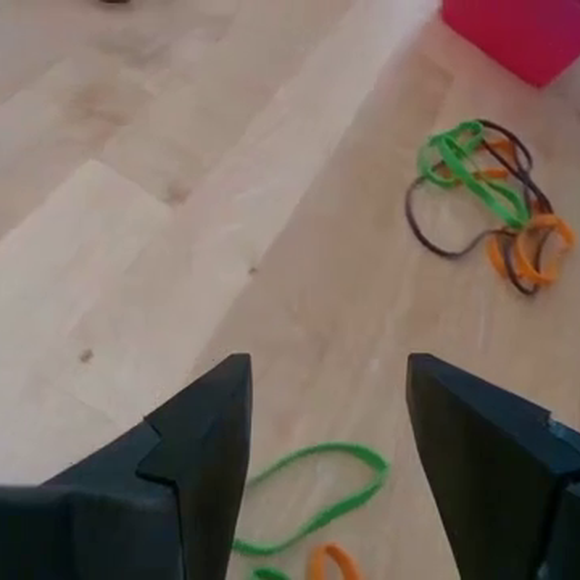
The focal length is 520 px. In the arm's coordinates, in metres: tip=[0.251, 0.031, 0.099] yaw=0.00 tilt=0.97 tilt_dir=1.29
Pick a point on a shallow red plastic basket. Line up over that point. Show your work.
Shallow red plastic basket: at (534, 33)
Going straight down, the gripper lands at: (204, 489)
Offset right in the picture ≈ 0.219 m
Offset up in the picture ≈ 0.344 m
Picture right, in the arm's axes = (cos(yaw), sin(yaw)) = (cos(0.00), sin(0.00)) = (1.000, 0.000)
Picture up, in the arm's axes = (-sin(yaw), cos(yaw)) = (0.000, 1.000)
Move = offset right · picture right + offset up · picture up = 0.219 · (1.000, 0.000) + 0.344 · (0.000, 1.000) = (0.219, 0.344) m
Target = tip + move = (0.251, 0.031) + (0.219, 0.344) = (0.470, 0.375) m
Length of the move = √(0.219² + 0.344²) = 0.408 m
Lined up before moving (within 0.02 m)? 0.408 ≥ 0.02, so no
